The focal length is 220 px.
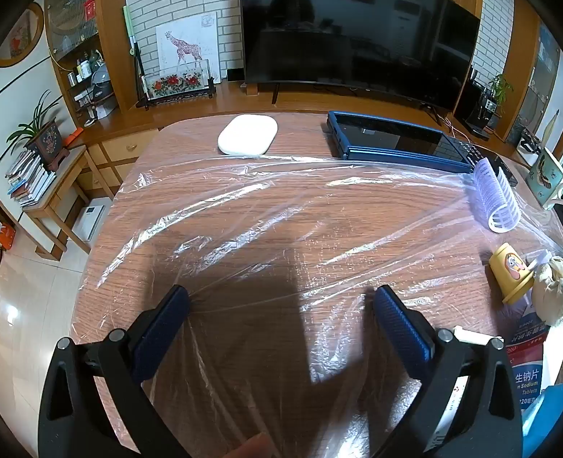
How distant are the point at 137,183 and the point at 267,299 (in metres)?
0.147

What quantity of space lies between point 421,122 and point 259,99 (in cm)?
82.6

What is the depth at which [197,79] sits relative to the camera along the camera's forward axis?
0.893 m

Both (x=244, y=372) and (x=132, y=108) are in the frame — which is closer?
(x=244, y=372)

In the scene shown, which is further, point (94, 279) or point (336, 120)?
point (336, 120)

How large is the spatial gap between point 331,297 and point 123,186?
0.186 meters

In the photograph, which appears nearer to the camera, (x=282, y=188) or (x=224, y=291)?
(x=224, y=291)

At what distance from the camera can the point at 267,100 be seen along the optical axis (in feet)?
2.981

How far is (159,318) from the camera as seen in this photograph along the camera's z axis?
0.075m

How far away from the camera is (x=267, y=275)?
116 mm

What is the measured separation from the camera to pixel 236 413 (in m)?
0.075

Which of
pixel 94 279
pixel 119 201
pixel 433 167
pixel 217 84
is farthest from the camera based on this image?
pixel 217 84

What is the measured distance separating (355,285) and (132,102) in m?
1.570

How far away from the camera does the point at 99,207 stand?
1.166 metres

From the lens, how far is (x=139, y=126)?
2.809 ft

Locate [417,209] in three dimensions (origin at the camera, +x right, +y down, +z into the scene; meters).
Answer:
(0.102, -0.015, 0.145)

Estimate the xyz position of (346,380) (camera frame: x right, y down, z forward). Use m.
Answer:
(0.031, 0.072, 0.085)

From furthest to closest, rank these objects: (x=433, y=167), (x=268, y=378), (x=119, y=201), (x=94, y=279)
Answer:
1. (x=433, y=167)
2. (x=119, y=201)
3. (x=94, y=279)
4. (x=268, y=378)

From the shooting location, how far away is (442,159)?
16.4 centimetres

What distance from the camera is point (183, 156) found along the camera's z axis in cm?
17.6

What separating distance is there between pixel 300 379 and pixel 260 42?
108.5cm

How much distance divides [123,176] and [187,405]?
1.451 meters

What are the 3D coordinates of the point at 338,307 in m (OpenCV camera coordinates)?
(0.029, 0.040, 0.106)
